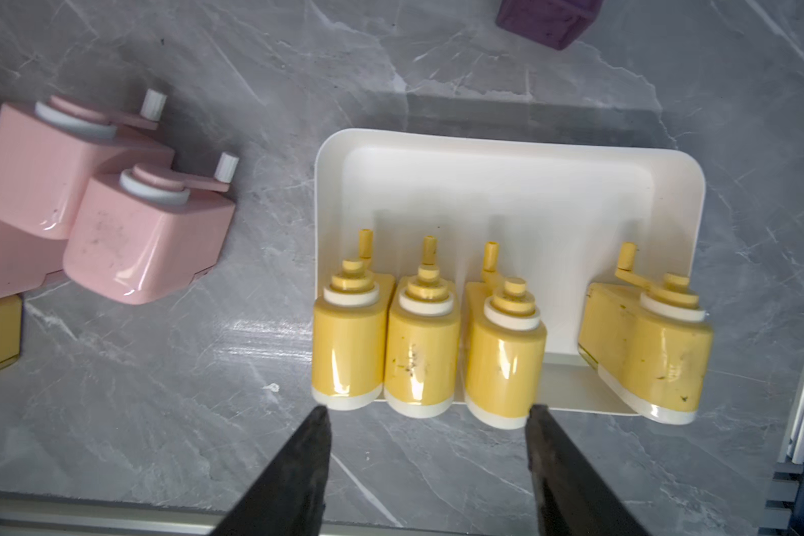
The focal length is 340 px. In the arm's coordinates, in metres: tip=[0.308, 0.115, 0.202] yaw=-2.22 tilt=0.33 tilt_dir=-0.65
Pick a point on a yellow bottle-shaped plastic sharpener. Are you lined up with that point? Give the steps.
Yellow bottle-shaped plastic sharpener: pixel (353, 301)
Going straight down, the gripper lands at: (431, 292)
Error right in the picture ≈ -0.046 m
Error up in the picture ≈ -0.005 m
Picture right, in the arm's axes = (cos(yaw), sin(yaw)) = (cos(-2.22), sin(-2.22)) = (-0.605, -0.797)
Picture up, in the arm's axes = (-sin(yaw), cos(yaw)) = (0.797, -0.605)
Move = error right × picture right + error up × picture up = -0.046 × (-0.605, -0.797) + (-0.005) × (0.797, -0.605) = (0.024, 0.040) m
Target = tip + move = (0.308, 0.115) + (0.024, 0.040) = (0.332, 0.155) m
Distance to move = √(0.024² + 0.040²) = 0.047 m
Lined up (within 0.02 m)? 0.047 ≥ 0.02, so no
